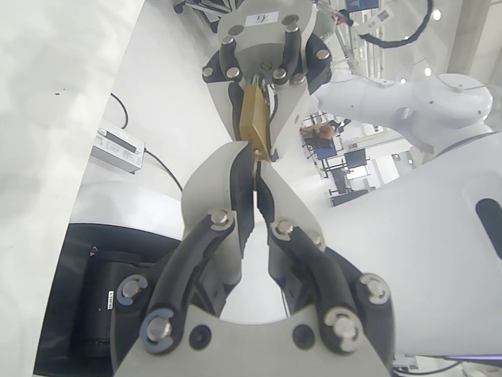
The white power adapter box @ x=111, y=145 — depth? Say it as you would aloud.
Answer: ninety-three centimetres
